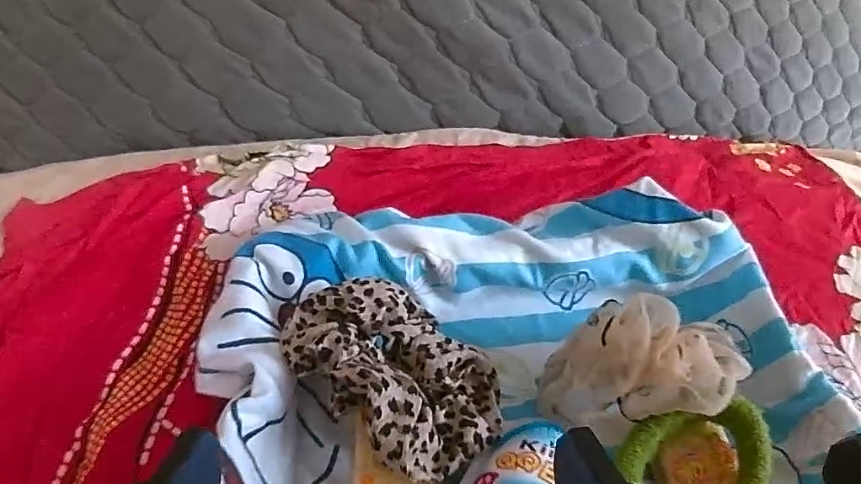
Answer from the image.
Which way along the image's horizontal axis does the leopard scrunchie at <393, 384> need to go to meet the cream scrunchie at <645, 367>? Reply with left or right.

Right.

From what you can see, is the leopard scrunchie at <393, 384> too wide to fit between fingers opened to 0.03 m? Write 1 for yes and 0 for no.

1

